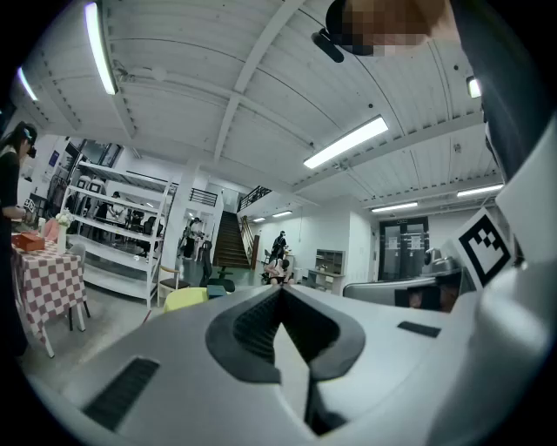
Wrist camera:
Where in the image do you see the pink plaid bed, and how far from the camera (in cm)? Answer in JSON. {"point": null, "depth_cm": null}
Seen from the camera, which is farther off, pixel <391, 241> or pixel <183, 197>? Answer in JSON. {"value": "pixel <391, 241>"}
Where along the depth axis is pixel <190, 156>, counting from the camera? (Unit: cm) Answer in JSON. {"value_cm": 207}
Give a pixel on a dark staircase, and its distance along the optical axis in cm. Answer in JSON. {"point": [228, 244], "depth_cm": 434}
